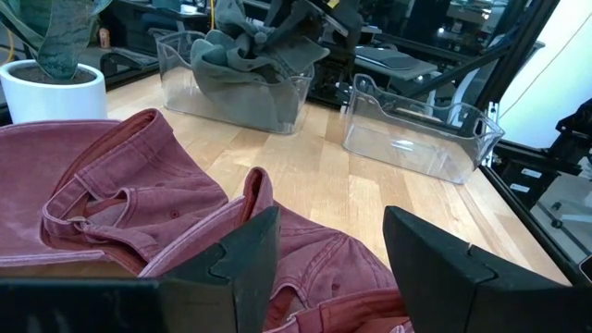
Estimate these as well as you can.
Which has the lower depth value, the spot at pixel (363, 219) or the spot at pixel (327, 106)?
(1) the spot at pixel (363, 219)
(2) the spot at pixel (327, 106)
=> (1) the spot at pixel (363, 219)
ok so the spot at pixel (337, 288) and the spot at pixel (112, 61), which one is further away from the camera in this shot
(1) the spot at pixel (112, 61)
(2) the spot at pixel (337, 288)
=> (1) the spot at pixel (112, 61)
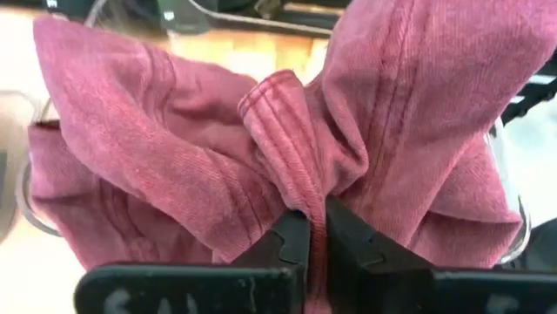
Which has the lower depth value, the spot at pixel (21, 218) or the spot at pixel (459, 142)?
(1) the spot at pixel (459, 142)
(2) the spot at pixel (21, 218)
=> (1) the spot at pixel (459, 142)
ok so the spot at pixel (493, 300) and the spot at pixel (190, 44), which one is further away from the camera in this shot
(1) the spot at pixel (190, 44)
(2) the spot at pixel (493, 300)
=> (1) the spot at pixel (190, 44)
